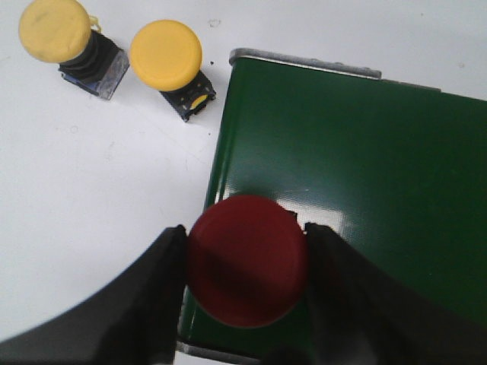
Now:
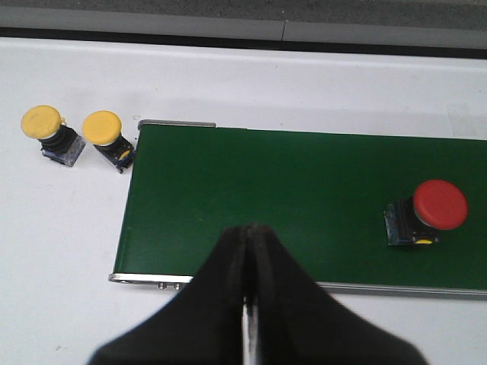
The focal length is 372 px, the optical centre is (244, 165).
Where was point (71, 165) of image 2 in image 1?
[108, 97]
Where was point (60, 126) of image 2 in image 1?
[89, 38]
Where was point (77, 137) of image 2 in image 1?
[118, 52]
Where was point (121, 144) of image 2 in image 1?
[195, 83]
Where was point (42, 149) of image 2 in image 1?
[62, 71]
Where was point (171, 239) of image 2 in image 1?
hidden
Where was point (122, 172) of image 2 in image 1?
[188, 120]
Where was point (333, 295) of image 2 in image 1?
out of view
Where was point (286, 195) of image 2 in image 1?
out of view
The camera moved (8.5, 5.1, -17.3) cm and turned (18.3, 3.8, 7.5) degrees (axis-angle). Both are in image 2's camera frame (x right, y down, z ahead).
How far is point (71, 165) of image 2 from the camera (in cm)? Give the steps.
Same point in image 1: (108, 97)
Lens distortion: small
Without the rotation = (108, 97) rotated by (-18.3, -3.8, -7.5) degrees = (79, 237)
Shift in y = 237 − 165 = 72 px
Pixels from centre = 237 − 165 = 72 px
Depth = (focal length × move down − pixels from centre × move ahead) ÷ shift = (372 × 5.1 − 72 × (-17.3)) ÷ 72 = (1897.2 − (-1245.6)) ÷ 72 = 3142.8 ÷ 72 = 43.7 cm
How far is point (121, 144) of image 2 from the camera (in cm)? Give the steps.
Same point in image 1: (195, 83)
Lens distortion: small
Without the rotation = (195, 83) rotated by (-18.3, -3.8, -7.5) degrees = (168, 211)
Shift in y = 211 − 144 = 67 px
Pixels from centre = 211 − 165 = 46 px
Depth = (focal length × move down − pixels from centre × move ahead) ÷ shift = (372 × 5.1 − 46 × (-17.3)) ÷ 67 = (1897.2 − (-795.8)) ÷ 67 = 2693 ÷ 67 = 40.2 cm
